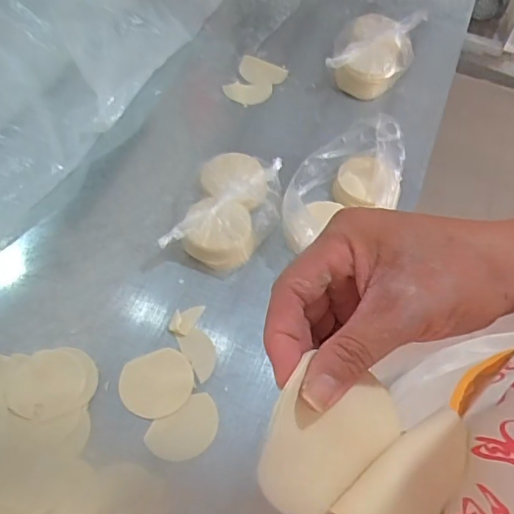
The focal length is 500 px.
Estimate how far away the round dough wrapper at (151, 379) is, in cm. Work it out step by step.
Edges: (118, 383), (194, 383)
True span ≈ 8.9 cm
Span in the image = 194 − 118 = 76 px
Distance from the camera = focal length × true span / span in the image = 500 × 8.9 / 76 = 58.6 cm
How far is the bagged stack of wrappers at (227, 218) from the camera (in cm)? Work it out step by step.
Edges: (278, 157), (212, 269)
True span ≈ 17.8 cm
Span in the image = √((278 − 212)² + (269 − 157)²) = 130 px
Distance from the camera = focal length × true span / span in the image = 500 × 17.8 / 130 = 68.5 cm
